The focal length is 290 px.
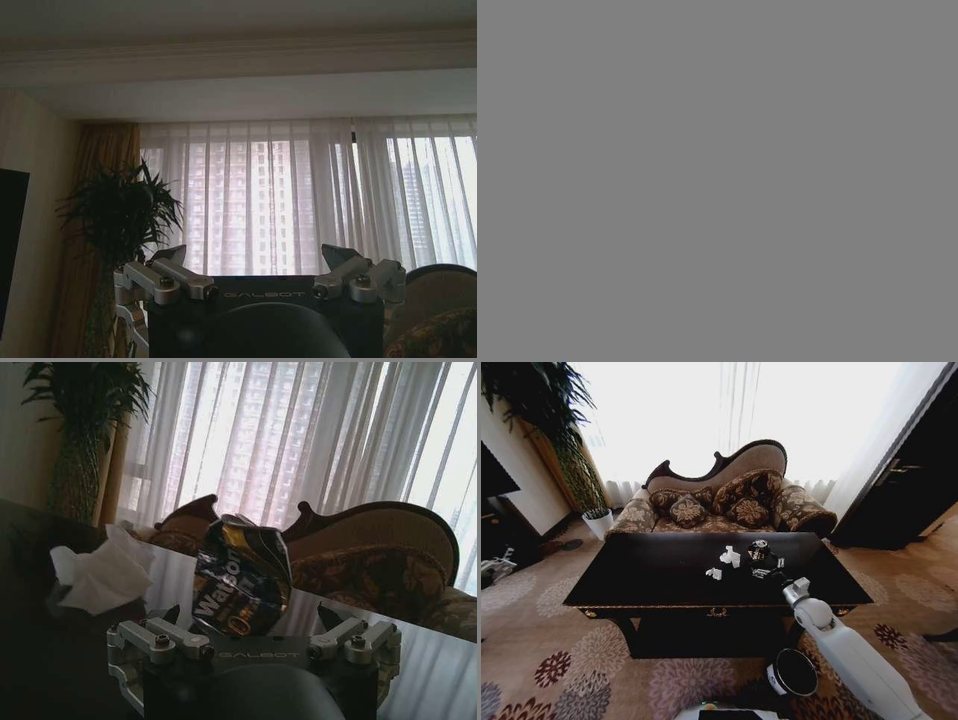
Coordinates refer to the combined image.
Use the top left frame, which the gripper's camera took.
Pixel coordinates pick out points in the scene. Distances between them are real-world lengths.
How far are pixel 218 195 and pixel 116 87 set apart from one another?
113.4 cm

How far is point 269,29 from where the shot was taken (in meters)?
1.761

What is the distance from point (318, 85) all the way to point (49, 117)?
198.3cm

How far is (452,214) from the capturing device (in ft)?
7.800

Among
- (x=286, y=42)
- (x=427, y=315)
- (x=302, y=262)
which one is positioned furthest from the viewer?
(x=302, y=262)

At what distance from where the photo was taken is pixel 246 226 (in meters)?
2.436

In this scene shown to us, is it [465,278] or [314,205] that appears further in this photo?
[314,205]

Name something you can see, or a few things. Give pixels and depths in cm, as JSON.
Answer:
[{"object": "tall plant", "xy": [124, 215], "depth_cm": 171.5}]

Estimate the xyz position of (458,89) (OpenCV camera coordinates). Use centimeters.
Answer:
(150.2, -63.2, 201.3)

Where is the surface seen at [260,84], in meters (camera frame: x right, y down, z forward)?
(0.132, -0.634, 1.918)

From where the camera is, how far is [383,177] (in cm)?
250.0

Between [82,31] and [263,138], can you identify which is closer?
[82,31]

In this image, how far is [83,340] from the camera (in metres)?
2.109

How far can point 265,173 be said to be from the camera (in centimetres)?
253.9

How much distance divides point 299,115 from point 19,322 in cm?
250.4

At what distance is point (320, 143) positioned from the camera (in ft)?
8.465

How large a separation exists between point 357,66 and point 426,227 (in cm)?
146.5

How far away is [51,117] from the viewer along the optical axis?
2211 mm
